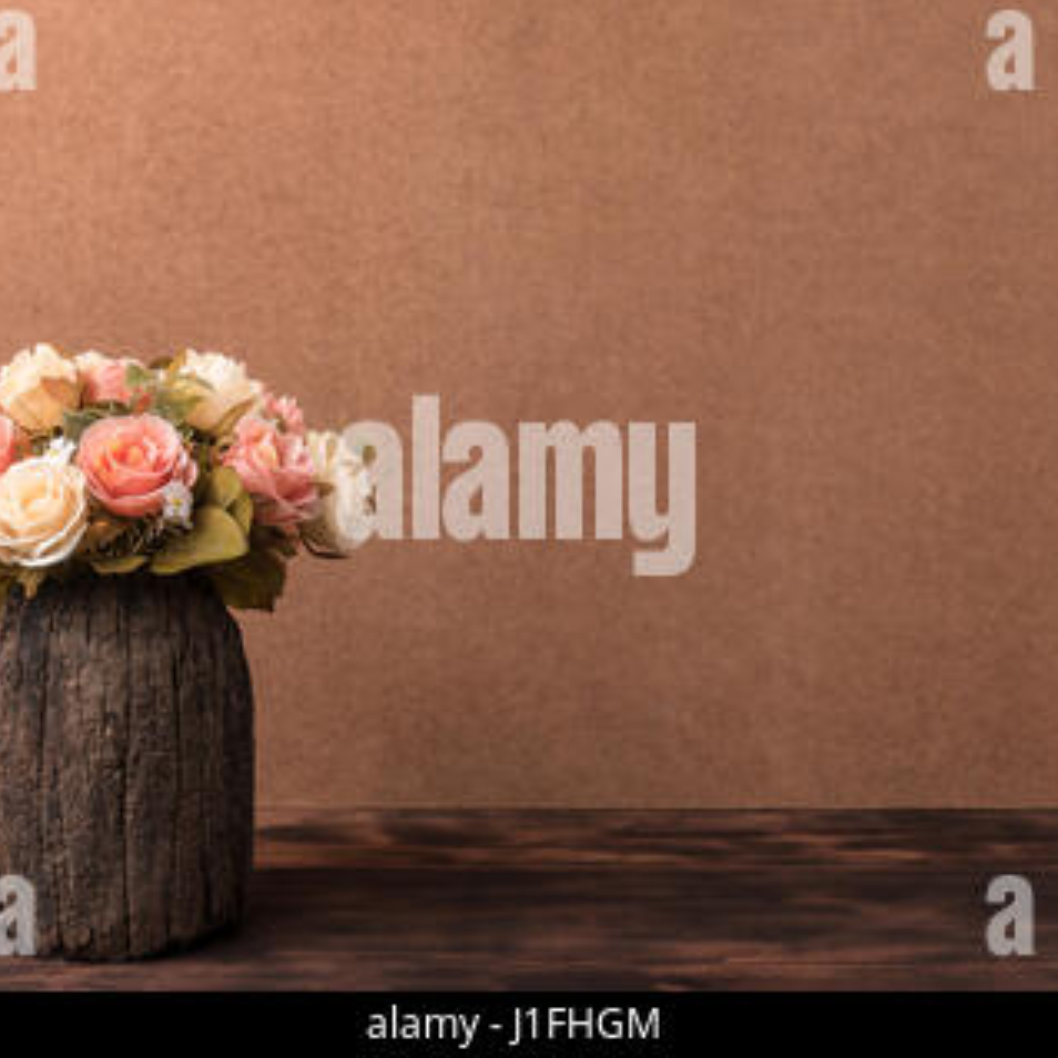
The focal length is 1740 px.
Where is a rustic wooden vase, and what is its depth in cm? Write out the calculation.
Position in the image: (121, 763)
Endpoints: (111, 577), (131, 956)
Apparent size = √((131 − 111)² + (956 − 577)²) = 380 px
Actual size ≈ 16.8 cm
Distance = focal length × actual size ÷ apparent size = 1740 × 16.8 ÷ 380 = 76.9 cm
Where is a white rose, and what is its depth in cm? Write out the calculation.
Position in the image: (341, 494)
Endpoints: (334, 434), (344, 553)
Apparent size = √((344 − 334)² + (553 − 434)²) = 119 px
Actual size ≈ 5.6 cm
Distance = focal length × actual size ÷ apparent size = 1740 × 5.6 ÷ 119 = 81.9 cm
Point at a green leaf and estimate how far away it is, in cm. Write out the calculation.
Position in the image: (201, 543)
Endpoints: (154, 567), (237, 527)
Apparent size = √((237 − 154)² + (567 − 527)²) = 92 px
Actual size ≈ 4.1 cm
Distance = focal length × actual size ÷ apparent size = 1740 × 4.1 ÷ 92 = 77.5 cm
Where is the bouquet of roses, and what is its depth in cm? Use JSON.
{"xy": [114, 474], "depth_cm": 75.6}
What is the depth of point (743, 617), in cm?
102.5
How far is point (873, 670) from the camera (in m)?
1.024
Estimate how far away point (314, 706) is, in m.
1.030
